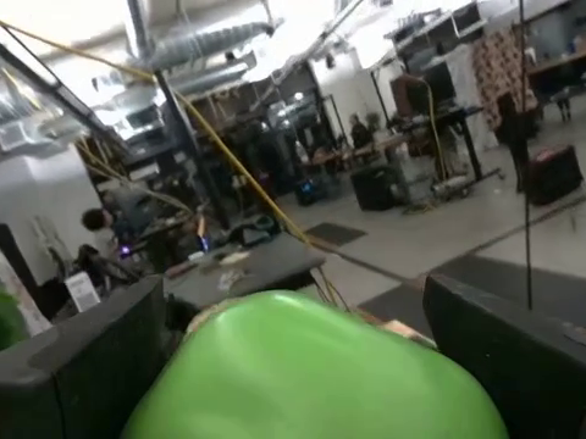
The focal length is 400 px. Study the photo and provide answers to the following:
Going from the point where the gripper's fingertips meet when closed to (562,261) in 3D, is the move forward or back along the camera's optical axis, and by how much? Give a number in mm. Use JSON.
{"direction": "forward", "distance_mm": 2428}

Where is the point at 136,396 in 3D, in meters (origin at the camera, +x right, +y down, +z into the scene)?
(-0.034, 0.039, 0.082)

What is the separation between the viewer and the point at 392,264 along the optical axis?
11.161 ft

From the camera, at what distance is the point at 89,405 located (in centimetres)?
6.4

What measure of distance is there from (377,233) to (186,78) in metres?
3.277

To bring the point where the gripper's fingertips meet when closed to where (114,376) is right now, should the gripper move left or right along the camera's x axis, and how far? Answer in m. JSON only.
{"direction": "left", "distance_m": 0.037}

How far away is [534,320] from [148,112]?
566.0 centimetres

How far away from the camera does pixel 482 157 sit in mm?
4899

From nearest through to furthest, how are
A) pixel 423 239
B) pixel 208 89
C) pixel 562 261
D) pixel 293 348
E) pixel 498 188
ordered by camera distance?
pixel 293 348 < pixel 562 261 < pixel 423 239 < pixel 498 188 < pixel 208 89

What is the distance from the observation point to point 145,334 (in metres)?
0.087

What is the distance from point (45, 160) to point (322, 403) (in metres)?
5.890

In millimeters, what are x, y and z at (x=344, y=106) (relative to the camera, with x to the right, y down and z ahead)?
(710, -1570, 5556)

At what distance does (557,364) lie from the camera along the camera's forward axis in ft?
0.224

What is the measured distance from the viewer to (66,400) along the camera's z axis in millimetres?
58

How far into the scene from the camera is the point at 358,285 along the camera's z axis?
3253mm

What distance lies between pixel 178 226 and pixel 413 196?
9.320ft

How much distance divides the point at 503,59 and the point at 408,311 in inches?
117.97

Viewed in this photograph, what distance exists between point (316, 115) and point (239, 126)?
1126mm

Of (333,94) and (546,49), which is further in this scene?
(333,94)

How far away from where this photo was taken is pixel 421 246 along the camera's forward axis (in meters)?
3.544

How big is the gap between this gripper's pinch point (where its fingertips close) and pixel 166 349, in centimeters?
35.0

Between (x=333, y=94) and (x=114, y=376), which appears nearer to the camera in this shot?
(x=114, y=376)

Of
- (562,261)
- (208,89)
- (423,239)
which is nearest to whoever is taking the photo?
(562,261)

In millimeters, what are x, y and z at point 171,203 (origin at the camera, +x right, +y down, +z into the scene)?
(-1186, -160, 3764)

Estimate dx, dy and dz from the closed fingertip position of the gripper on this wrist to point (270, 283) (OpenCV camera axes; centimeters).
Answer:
(-5.6, 12.8, 79.5)

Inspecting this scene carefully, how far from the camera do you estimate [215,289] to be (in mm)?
975
